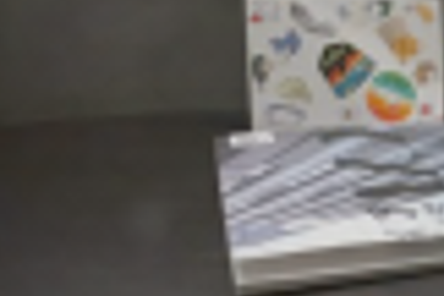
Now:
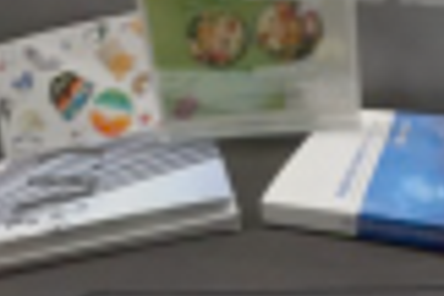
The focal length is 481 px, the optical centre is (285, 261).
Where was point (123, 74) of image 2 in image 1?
[406, 58]
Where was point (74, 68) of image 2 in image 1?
[351, 40]
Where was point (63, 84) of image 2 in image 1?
[338, 55]
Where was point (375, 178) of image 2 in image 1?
out of view
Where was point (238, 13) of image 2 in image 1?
out of view
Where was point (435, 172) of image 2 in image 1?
out of view
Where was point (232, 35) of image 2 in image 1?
out of view
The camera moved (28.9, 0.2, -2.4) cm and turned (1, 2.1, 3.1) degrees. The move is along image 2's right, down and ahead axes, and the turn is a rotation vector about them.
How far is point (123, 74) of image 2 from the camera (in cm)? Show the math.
Match in image 1: (406, 58)
Lens distortion: too large to triangulate
Depth by eye ≈ 50.4 cm
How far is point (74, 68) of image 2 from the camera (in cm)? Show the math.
Match in image 1: (351, 40)
Lens distortion: too large to triangulate
Depth by eye ≈ 49.3 cm
